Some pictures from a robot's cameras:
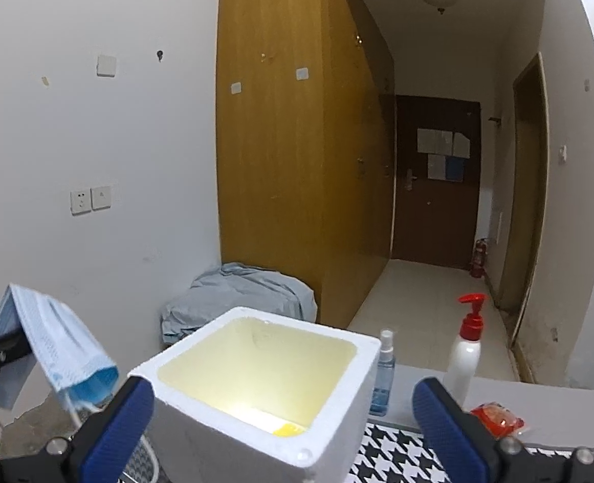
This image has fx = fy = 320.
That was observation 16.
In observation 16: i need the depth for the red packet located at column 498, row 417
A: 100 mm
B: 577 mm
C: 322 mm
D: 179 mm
C
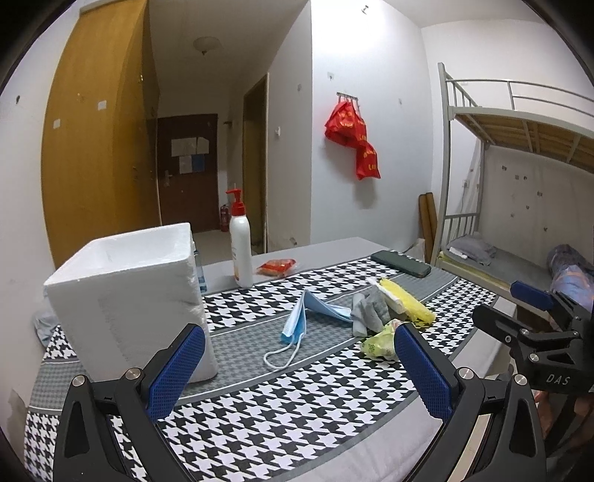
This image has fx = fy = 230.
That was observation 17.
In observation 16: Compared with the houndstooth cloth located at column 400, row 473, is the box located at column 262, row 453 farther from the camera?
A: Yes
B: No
B
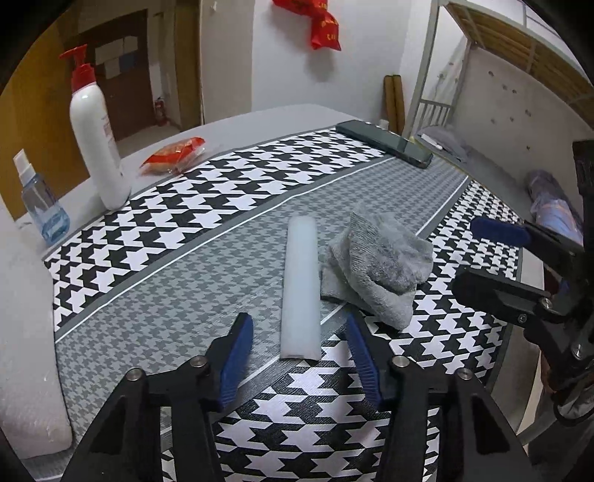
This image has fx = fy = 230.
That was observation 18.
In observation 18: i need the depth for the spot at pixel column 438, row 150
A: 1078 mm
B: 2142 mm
A
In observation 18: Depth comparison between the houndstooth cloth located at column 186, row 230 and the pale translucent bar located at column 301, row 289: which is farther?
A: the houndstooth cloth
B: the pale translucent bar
A
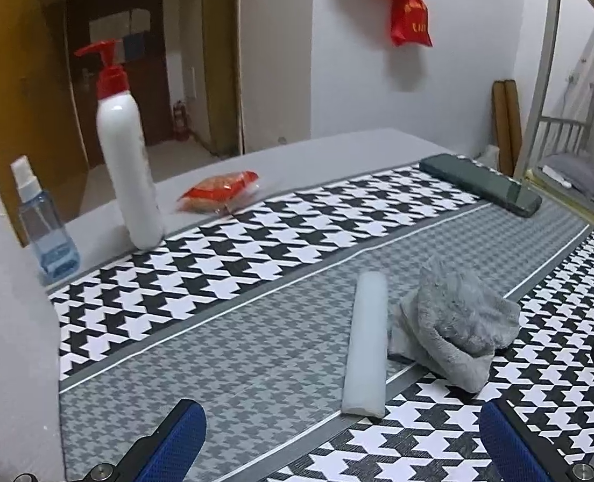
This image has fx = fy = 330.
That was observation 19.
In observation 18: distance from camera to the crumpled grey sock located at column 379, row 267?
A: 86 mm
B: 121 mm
B
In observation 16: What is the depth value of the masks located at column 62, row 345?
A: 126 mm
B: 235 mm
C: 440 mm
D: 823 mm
A
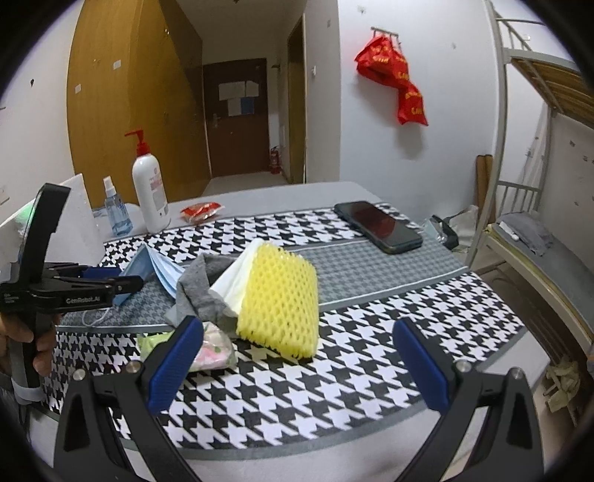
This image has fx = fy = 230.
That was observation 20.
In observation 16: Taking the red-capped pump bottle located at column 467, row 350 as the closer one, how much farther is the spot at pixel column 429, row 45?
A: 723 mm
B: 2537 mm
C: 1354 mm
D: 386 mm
B
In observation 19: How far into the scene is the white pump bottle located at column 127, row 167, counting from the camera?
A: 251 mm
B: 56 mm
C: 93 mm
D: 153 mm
A
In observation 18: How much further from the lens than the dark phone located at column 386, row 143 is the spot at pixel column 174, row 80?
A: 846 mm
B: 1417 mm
B
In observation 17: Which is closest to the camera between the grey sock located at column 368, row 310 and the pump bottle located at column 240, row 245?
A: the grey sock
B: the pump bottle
A
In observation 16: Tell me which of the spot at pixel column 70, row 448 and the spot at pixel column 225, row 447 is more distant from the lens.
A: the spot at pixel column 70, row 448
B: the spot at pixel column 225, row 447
B
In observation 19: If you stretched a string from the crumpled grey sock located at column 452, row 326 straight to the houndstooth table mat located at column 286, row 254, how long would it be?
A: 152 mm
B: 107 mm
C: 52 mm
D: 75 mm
A
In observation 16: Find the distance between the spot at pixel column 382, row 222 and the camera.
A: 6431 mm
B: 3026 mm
B
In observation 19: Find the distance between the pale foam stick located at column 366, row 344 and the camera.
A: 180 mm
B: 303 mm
A
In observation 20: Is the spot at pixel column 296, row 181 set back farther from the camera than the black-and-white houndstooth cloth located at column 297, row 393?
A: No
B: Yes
B
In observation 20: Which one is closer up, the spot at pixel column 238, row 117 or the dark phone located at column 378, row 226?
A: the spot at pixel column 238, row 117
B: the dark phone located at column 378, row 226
B
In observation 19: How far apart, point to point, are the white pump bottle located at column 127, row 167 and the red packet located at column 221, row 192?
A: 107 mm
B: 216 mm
A
